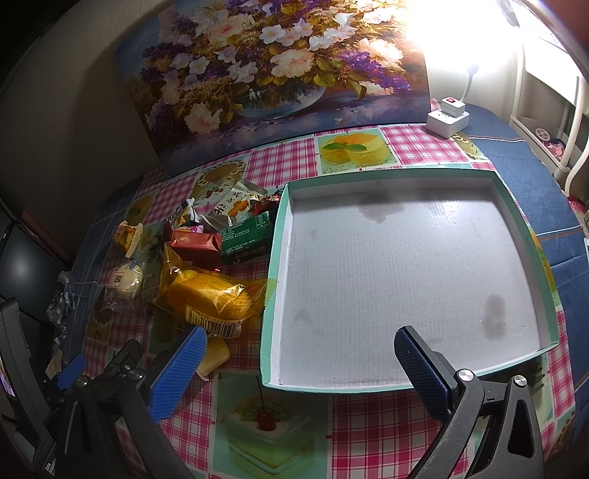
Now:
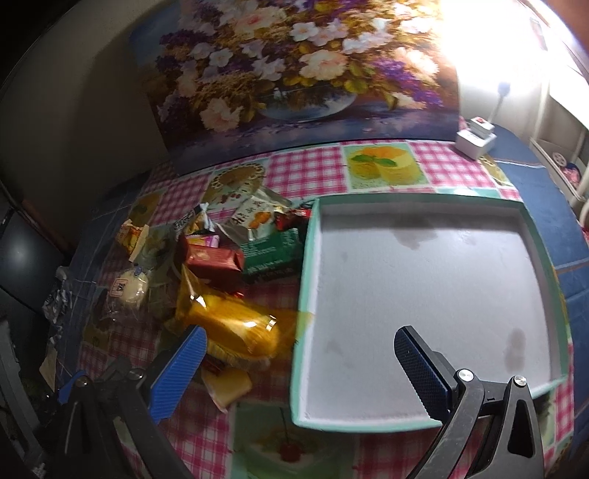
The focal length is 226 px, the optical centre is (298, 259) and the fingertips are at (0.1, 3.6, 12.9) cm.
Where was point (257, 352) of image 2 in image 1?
[228, 316]
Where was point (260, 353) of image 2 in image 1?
[230, 317]
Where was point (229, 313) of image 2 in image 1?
[204, 283]
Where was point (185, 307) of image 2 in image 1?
[168, 281]
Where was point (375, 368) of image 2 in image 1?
[344, 335]
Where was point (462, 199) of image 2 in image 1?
[428, 172]
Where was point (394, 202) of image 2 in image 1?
[360, 181]
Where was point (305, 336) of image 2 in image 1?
[276, 306]
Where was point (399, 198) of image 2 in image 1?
[364, 176]
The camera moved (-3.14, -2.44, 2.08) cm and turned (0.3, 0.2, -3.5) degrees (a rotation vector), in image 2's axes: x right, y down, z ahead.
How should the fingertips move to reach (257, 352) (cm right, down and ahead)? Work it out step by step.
In image 1: (228, 316)
Lens distortion: too large to triangulate
Estimated depth ≈ 15.4 cm
Right of the camera ≈ -3.0 cm
Down from the camera ≈ 6.8 cm
From the fingertips = (right, down, depth) - fingertips = (-3.0, 6.8, 15.4) - (0.1, 3.6, 12.9) = (-3.1, 3.2, 2.5) cm
Is that point where the fingertips would close? no
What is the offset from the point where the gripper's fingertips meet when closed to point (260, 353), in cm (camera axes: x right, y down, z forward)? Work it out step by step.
In image 1: (230, 317)
Lens distortion: too large to triangulate
Estimated depth ≈ 15.5 cm
Right of the camera ≈ -2.8 cm
Down from the camera ≈ 7.0 cm
From the fingertips = (right, down, depth) - fingertips = (-2.8, 7.0, 15.5) - (0.1, 3.6, 12.9) = (-2.9, 3.4, 2.6) cm
Is that point where the fingertips would close? no
